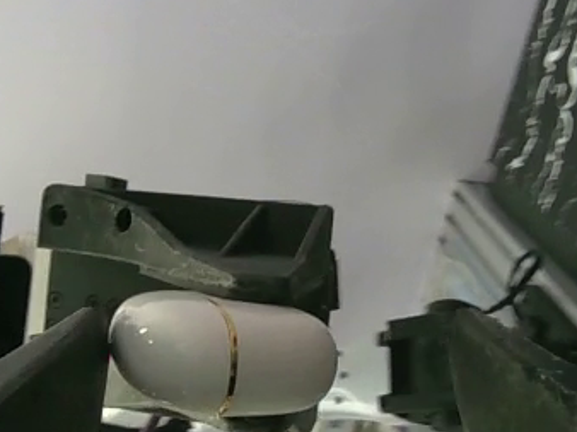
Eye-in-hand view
The estimated depth of the spot at [116, 108] from the camera is 69.1 cm.
The range from the camera to the spot at [391, 292] is 82.2 cm.
The camera sees the spot at [284, 69] at a depth of 69.2 cm.
The depth of the spot at [227, 419] is 14.3 cm.
